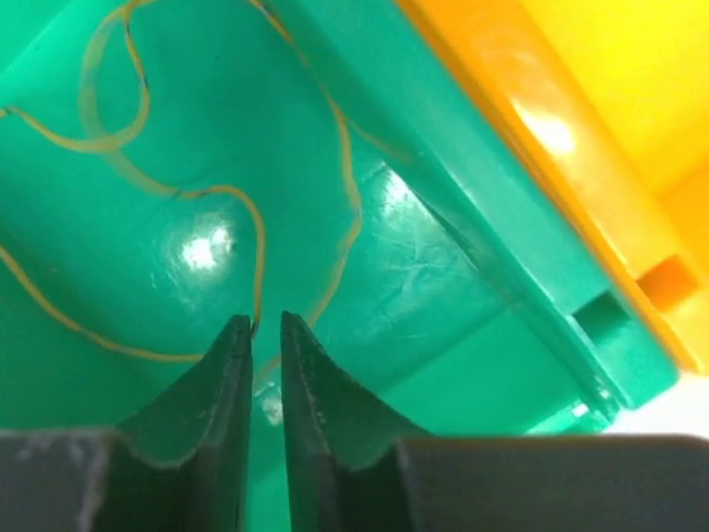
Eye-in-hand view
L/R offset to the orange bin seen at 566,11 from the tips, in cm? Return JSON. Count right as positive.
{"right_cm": 8}
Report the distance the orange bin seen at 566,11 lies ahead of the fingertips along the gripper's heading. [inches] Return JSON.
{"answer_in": 2}
